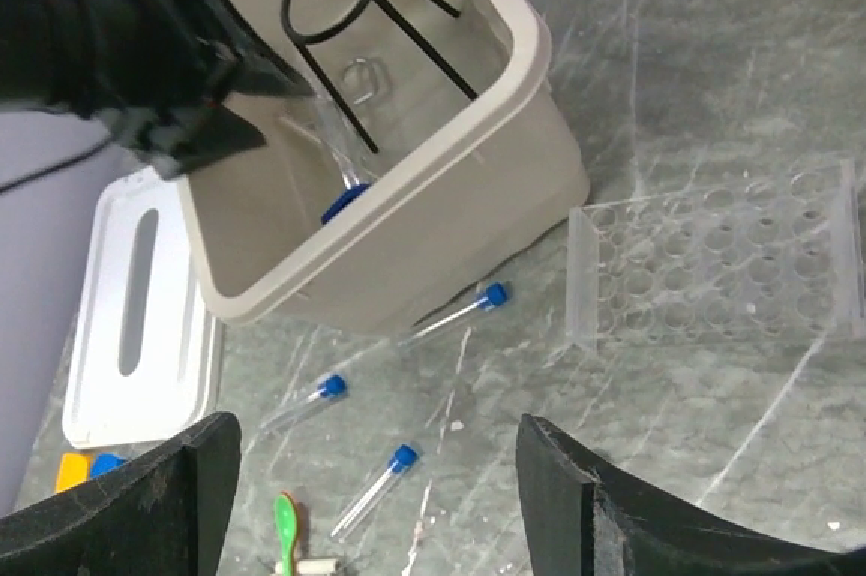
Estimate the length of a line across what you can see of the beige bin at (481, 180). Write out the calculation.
Actual span ≈ 20.5 cm
Edges: (204, 295), (549, 56)
Span in pixels = sqrt((549 - 204)^2 + (295 - 56)^2) = 420 px
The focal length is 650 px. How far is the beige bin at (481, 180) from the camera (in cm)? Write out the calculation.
Depth = focal length * actual span / span in pixels = 650 * 20.5 / 420 = 31.7 cm
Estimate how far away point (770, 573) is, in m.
0.05
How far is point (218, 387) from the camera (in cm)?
54.9
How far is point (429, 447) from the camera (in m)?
0.42
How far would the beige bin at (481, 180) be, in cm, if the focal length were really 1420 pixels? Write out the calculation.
Depth = focal length * actual span / span in pixels = 1420 * 20.5 / 420 = 69.3 cm
